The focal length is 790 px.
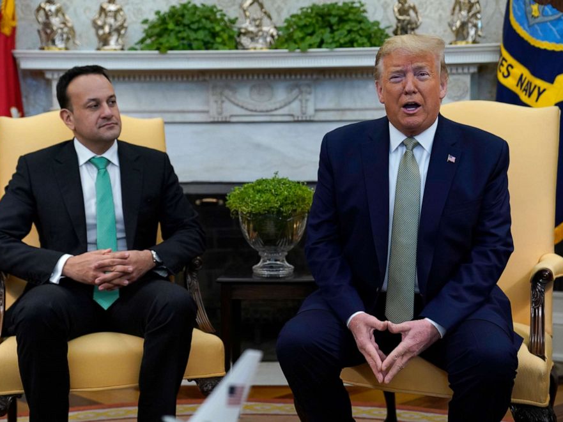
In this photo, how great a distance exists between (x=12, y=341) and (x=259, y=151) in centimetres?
213

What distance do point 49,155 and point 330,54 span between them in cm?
179

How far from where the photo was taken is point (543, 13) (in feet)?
11.5

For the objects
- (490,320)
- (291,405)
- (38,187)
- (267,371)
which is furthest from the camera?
(267,371)

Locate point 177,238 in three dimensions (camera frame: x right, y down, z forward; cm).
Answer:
(-33, 9, 254)

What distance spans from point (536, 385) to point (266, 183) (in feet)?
3.69

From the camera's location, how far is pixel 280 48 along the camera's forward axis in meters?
4.02

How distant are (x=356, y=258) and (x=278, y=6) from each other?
2.40 metres

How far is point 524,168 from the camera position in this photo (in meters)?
2.52

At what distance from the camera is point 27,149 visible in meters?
2.75

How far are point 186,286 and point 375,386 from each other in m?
0.74

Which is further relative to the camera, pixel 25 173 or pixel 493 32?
pixel 493 32

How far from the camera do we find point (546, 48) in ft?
11.6

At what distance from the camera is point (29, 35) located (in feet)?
13.8

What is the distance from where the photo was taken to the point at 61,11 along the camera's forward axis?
13.2ft

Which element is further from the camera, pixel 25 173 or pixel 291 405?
pixel 291 405

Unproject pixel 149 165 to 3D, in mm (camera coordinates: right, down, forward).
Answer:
(-441, -153, 2641)

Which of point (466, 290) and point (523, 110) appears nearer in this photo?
point (466, 290)

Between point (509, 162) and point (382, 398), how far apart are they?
139 cm

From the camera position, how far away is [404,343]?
77.9 inches

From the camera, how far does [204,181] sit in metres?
4.16

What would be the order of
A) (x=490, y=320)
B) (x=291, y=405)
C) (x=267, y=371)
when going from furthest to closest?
(x=267, y=371), (x=291, y=405), (x=490, y=320)

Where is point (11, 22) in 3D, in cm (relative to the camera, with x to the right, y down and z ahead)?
(-129, -91, 379)
